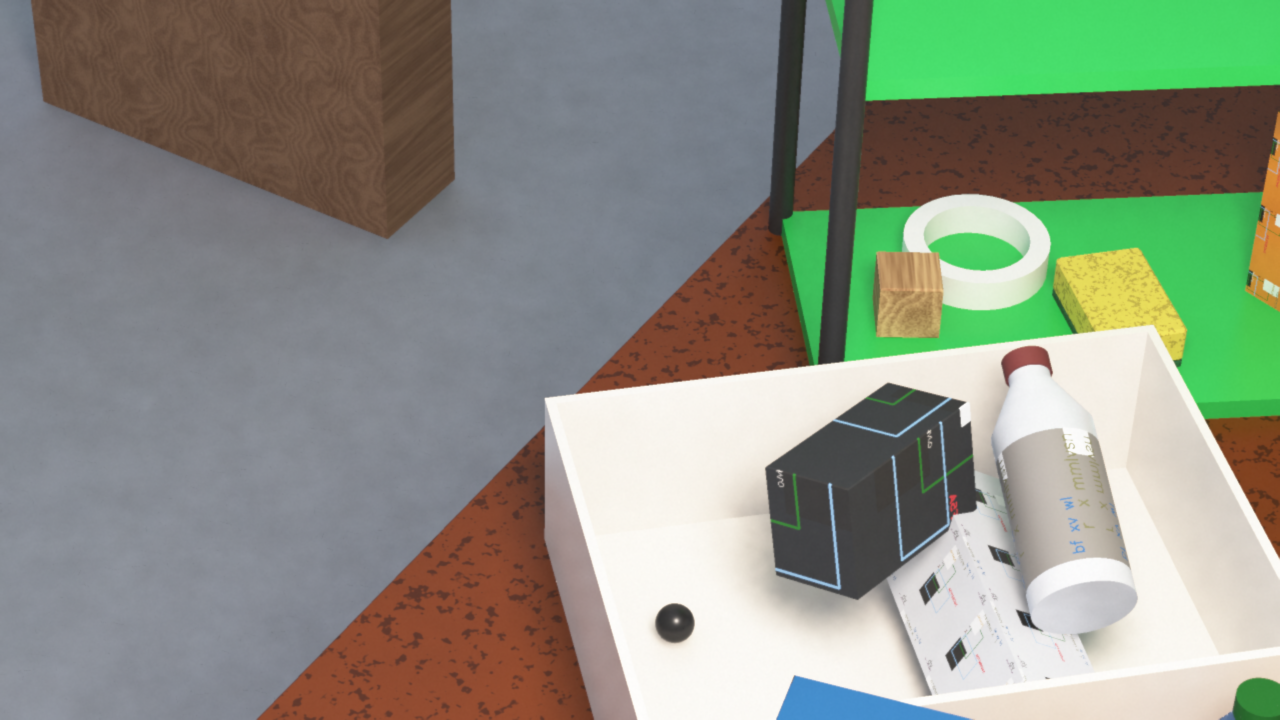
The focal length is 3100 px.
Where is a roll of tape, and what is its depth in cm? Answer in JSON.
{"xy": [991, 223], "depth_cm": 224.1}
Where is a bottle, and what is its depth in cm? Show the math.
Pixel: (1059, 502)
Edges: (1022, 347), (1090, 630)
Size in the image = √((1090 - 1022)² + (630 - 347)²) = 291 px
Actual size ≈ 18.3 cm
Depth = focal length × actual size / size in the image = 3100 × 18.3 / 291 = 194.9 cm
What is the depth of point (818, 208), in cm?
229.4
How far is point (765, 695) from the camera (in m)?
1.903
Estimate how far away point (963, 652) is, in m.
1.846
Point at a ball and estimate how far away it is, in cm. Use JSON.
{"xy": [674, 623], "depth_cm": 192.0}
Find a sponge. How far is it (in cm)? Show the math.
Pixel: (1116, 297)
Edges: (1055, 275), (1177, 314)
Size in the image = √((1177 - 1055)² + (314 - 275)²) = 128 px
Actual size ≈ 9.1 cm
Depth = focal length × actual size / size in the image = 3100 × 9.1 / 128 = 220.4 cm
